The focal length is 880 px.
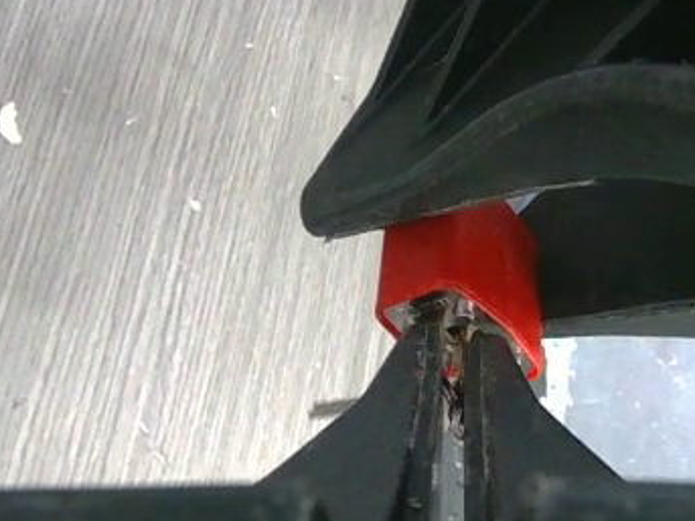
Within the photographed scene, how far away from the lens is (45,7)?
0.824ft

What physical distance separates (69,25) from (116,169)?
4.2 centimetres

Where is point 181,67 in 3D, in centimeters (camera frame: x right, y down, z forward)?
(-5.1, -6.1, 28.5)

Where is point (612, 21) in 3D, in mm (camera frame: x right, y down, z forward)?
(37, -33, 117)

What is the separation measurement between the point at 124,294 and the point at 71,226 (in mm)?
26

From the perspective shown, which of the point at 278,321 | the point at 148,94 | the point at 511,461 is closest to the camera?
the point at 511,461

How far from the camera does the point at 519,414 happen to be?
0.100 m

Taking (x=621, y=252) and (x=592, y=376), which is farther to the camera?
(x=592, y=376)

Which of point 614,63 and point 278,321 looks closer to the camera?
point 614,63

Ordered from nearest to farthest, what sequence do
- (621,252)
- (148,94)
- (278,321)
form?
(621,252), (148,94), (278,321)

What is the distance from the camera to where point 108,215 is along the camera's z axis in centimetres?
26.3

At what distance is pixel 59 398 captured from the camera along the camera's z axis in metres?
0.250

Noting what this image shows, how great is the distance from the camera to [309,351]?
1.063 ft

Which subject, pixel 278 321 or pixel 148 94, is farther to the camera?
pixel 278 321

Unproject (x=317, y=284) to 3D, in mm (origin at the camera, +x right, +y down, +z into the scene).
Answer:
(-10, 9, 328)

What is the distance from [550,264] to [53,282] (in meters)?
0.144

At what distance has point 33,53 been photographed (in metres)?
0.248

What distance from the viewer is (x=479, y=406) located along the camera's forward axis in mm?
105

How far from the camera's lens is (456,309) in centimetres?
14.6

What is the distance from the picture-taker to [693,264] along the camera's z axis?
0.142 meters

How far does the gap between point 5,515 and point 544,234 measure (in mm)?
148

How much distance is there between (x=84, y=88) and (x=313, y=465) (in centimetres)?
19.6

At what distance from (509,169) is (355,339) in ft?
0.737
